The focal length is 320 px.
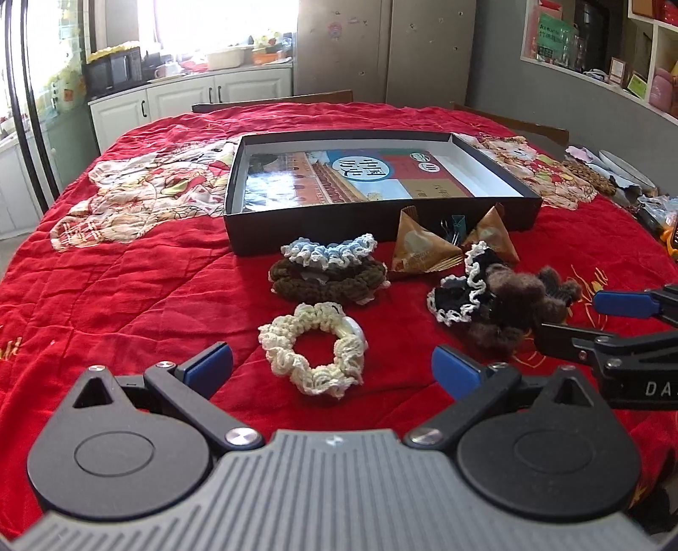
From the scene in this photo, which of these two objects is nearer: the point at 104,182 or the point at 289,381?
the point at 289,381

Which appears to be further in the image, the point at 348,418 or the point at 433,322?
the point at 433,322

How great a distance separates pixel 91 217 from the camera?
30.5 centimetres

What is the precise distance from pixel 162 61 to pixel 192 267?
2.149m

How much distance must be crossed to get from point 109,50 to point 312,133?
196.8 centimetres

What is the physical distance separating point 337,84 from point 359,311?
4.758ft

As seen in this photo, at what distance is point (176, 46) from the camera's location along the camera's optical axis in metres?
1.615

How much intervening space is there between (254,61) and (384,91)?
865 mm

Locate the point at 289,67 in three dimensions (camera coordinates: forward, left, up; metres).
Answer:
(1.532, 0.270, 1.163)

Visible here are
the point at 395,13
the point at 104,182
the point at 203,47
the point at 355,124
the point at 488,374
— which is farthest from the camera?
the point at 203,47

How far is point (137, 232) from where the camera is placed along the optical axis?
0.928 ft

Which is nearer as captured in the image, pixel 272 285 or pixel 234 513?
pixel 234 513

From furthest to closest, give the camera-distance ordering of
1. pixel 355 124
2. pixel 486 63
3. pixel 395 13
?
1. pixel 486 63
2. pixel 395 13
3. pixel 355 124

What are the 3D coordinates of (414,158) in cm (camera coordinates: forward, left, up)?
(41.7, -11.0, 15.7)

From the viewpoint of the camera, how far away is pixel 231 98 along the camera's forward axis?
1.588 m

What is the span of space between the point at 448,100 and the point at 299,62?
0.796m

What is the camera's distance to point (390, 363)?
18.2cm

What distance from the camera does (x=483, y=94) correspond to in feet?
4.446

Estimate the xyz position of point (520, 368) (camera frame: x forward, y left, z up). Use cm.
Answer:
(17.8, -12.3, -6.6)

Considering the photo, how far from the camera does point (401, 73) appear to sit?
1.324m

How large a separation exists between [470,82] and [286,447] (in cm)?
190.4

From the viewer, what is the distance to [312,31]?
114.3 centimetres

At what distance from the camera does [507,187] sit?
13.28 inches
